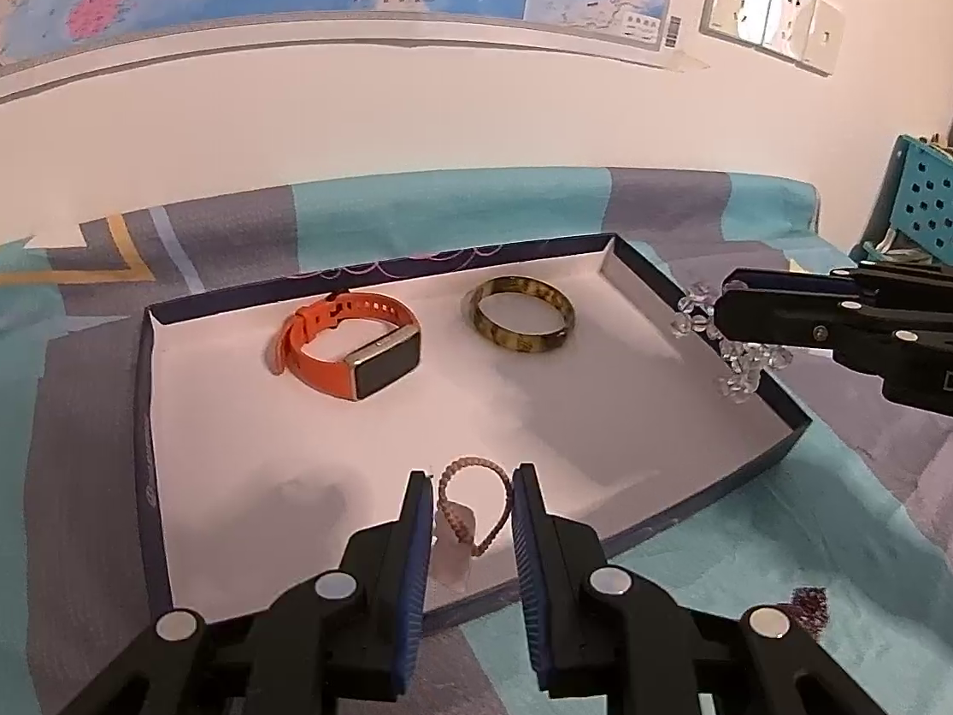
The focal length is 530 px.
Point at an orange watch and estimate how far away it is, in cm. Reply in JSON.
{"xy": [367, 370], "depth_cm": 23.6}
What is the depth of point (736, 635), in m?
0.067
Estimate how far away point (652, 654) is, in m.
0.062
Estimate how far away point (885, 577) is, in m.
0.189
